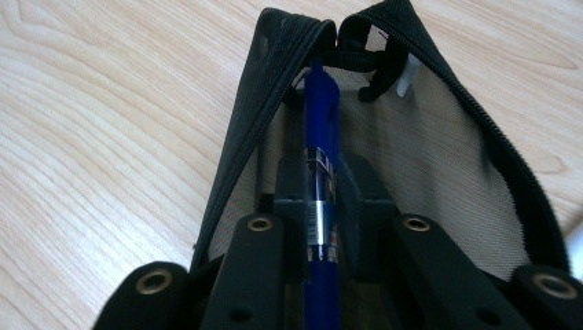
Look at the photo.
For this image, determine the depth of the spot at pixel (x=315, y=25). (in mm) 86
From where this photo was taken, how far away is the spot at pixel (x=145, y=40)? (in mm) 194
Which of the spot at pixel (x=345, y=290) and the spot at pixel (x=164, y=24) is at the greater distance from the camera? spot at pixel (x=164, y=24)
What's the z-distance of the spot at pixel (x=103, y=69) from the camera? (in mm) 188
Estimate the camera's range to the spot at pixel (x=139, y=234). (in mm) 151
